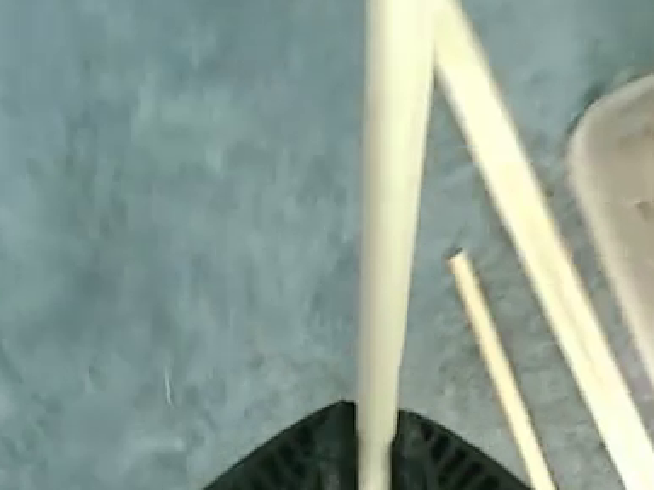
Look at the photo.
Operator: Tell me how far into the scene the spot at (298, 227) sits, measured from the camera. Measure in centimetres. Reply in plain English.
Robot: The depth is 20.0 centimetres.
Operator: Compute the depth of the spot at (57, 398) in camera coordinates. Measure in centimetres. Reply in plain English.
Robot: It's about 20.1 centimetres away.
Operator: what is distance of the spot at (74, 172) to the camera
Measure in centimetres. Reply in plain English.
Robot: The depth is 20.0 centimetres.
Operator: What's the camera depth reading for the spot at (542, 11) in centimetres? Reply in plain English.
Robot: Its depth is about 19.6 centimetres.
